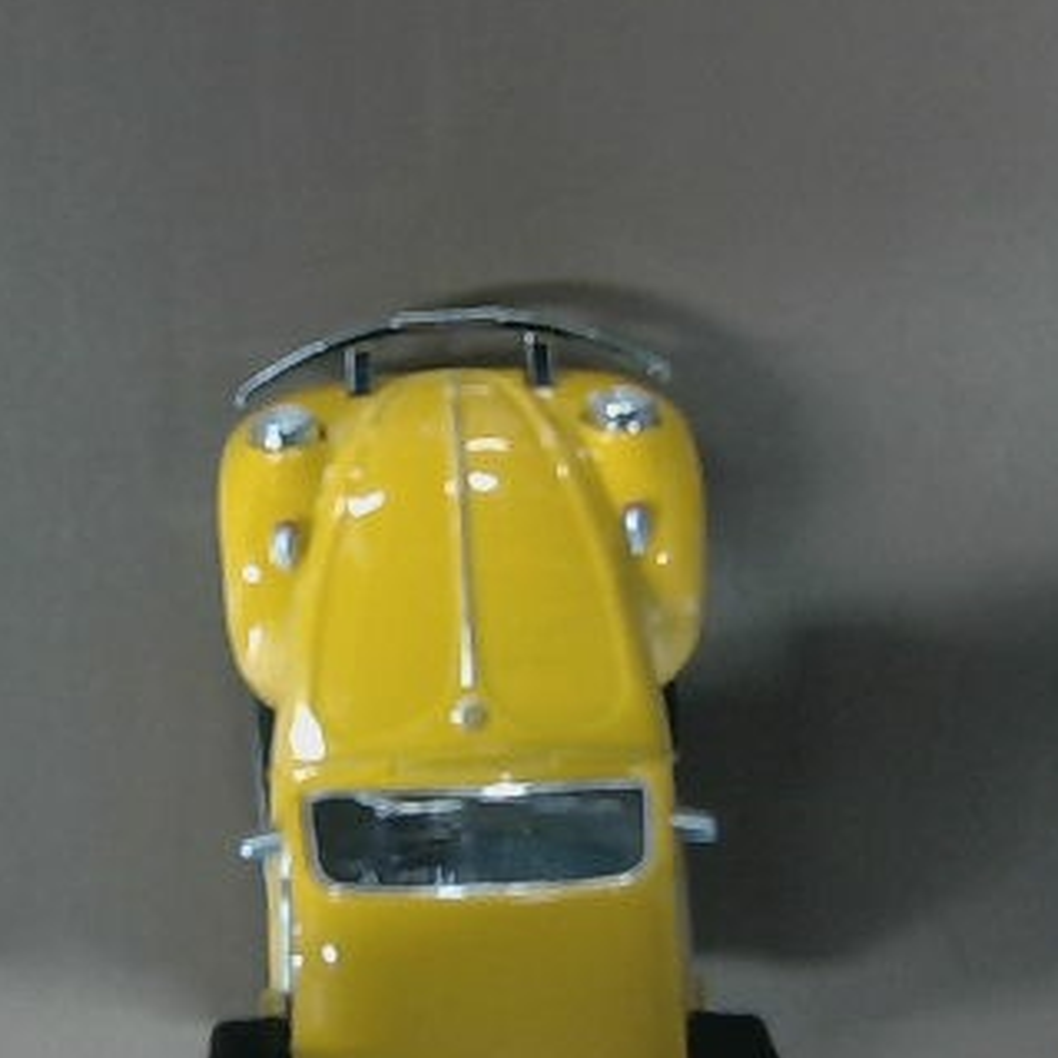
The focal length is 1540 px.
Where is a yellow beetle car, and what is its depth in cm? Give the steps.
Location: (462, 538)
Edge pixels: (263, 834), (684, 834)
Apparent span = 684 - 263 = 421 px
True span ≈ 3.8 cm
Depth = focal length × true span / apparent span = 1540 × 3.8 / 421 = 13.9 cm
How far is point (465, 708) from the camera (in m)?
0.137
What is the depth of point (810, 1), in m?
0.159
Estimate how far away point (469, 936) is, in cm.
13.5
